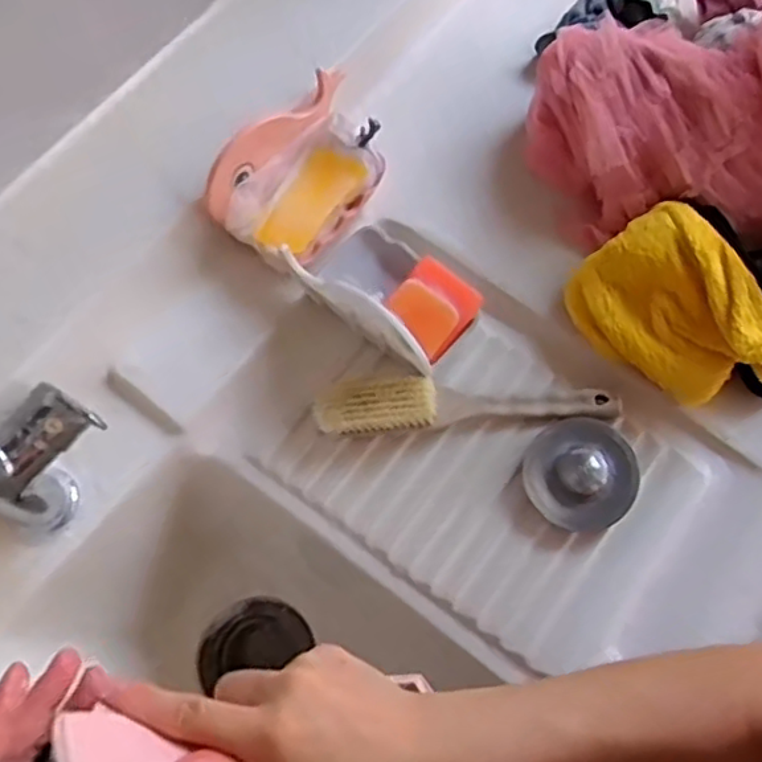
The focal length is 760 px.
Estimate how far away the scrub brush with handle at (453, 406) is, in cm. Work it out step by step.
Opposite edges: (311, 410), (608, 393)
Real span ≈ 22.6 cm
Span in pixels = √((608 − 311)² + (410 − 393)²) = 297 px
Depth = focal length × real span ÷ span in pixels = 760 × 22.6 ÷ 297 = 57.8 cm
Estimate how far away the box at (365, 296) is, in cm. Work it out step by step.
Opposite edges: (280, 251), (432, 370)
Real span ≈ 15.0 cm
Span in pixels = √((432 − 280)² + (370 − 251)²) = 193 px
Depth = focal length × real span ÷ span in pixels = 760 × 15.0 ÷ 193 = 59.1 cm
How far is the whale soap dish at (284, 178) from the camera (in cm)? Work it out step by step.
Opposite edges: (240, 241), (375, 119)
Real span ≈ 14.5 cm
Span in pixels = √((375 − 240)² + (241 − 119)²) = 182 px
Depth = focal length × real span ÷ span in pixels = 760 × 14.5 ÷ 182 = 60.5 cm
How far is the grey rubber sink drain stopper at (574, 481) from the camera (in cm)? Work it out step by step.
Opposite edges: (520, 473), (640, 473)
Real span ≈ 8.8 cm
Span in pixels = 640 − 520 = 120 px
Depth = focal length × real span ÷ span in pixels = 760 × 8.8 ÷ 120 = 55.7 cm
